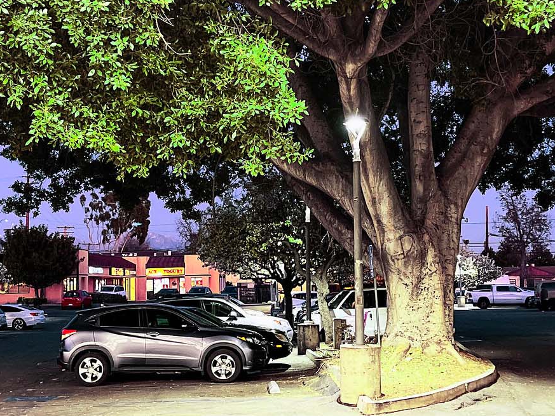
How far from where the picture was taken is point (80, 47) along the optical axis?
12.4 m

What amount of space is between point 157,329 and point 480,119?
291 inches

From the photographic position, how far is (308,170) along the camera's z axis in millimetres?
17383

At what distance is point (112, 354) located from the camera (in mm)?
19063

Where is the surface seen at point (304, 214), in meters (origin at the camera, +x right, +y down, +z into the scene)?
(0.86, 0.22, 31.88)

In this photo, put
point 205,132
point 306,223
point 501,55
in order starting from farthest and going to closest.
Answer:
point 306,223, point 501,55, point 205,132

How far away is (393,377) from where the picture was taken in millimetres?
16020

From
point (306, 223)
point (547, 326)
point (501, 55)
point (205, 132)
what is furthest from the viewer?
point (547, 326)

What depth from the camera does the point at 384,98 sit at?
22.4 meters

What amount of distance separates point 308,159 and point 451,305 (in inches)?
147

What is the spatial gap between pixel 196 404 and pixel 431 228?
5350 millimetres

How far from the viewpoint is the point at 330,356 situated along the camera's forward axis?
24667 millimetres

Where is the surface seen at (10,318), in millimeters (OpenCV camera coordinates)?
(-12638, 5226, 46299)

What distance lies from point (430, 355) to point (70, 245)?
6087 cm

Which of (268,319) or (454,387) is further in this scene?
(268,319)

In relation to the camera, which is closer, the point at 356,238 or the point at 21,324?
the point at 356,238

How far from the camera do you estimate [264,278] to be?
40.4 meters

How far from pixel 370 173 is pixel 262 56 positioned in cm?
470

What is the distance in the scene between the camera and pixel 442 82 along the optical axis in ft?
64.8

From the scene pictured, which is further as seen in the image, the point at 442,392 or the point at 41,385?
the point at 41,385

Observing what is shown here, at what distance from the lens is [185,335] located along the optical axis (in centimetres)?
1926

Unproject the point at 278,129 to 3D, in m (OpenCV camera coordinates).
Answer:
(0.01, -1.17, 14.69)

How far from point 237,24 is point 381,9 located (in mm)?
2094
